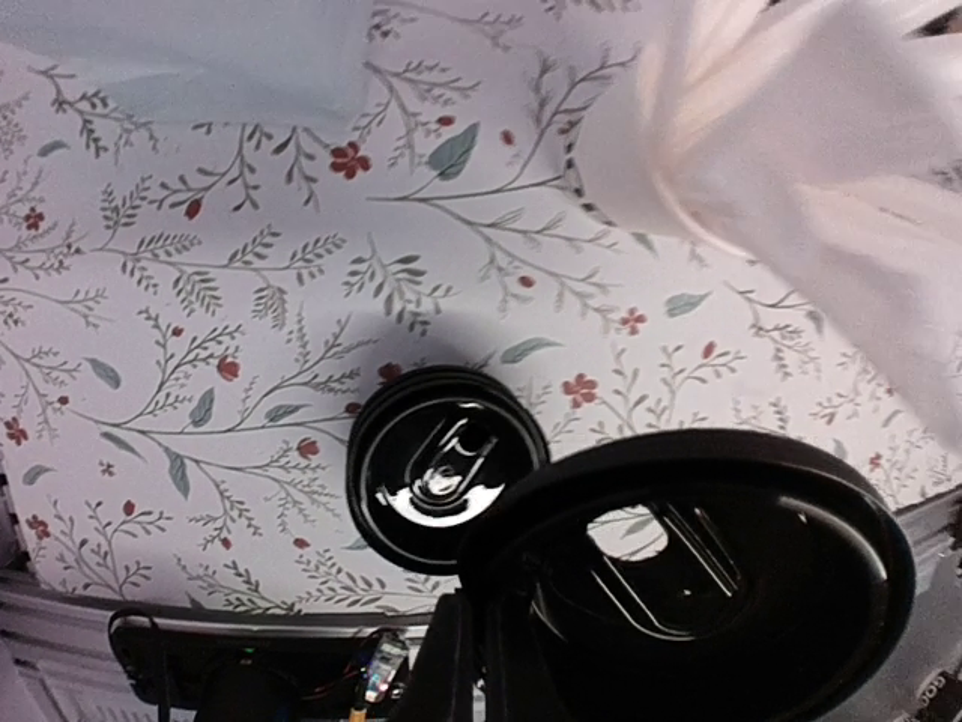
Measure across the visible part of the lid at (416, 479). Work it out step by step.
Physical size ≈ 8.9 cm
Edge pixels: (366, 540), (498, 382)
Size in the image = √((498 - 366)² + (540 - 382)²) = 206 px
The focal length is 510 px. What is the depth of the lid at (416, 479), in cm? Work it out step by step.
Depth = focal length × physical size / size in the image = 510 × 8.9 / 206 = 22.0 cm
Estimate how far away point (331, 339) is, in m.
0.238
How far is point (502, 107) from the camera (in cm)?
23.0
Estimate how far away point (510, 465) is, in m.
0.231
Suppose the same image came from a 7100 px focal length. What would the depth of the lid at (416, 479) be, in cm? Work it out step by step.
Depth = focal length × physical size / size in the image = 7100 × 8.9 / 206 = 306.7 cm
